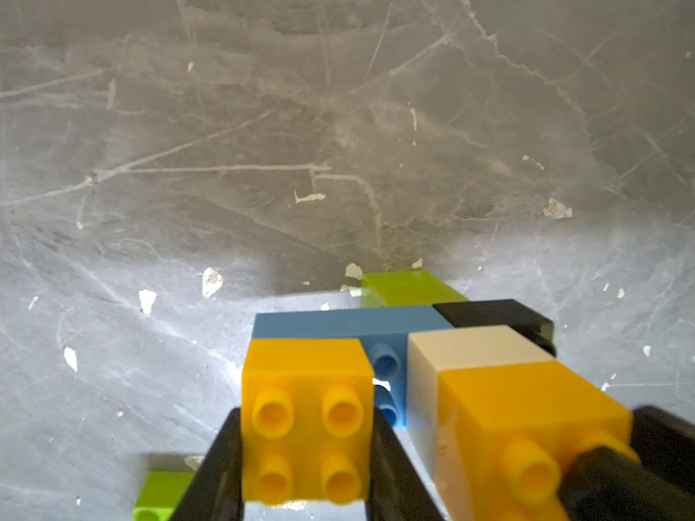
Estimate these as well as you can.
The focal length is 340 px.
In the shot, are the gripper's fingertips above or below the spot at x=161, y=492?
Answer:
Above.
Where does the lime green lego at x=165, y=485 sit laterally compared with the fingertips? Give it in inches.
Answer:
Left: 2.5in.
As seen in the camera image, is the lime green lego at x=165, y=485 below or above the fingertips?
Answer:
Below.
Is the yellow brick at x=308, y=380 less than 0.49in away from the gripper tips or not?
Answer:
No.
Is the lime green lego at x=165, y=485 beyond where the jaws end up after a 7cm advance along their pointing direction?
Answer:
No.
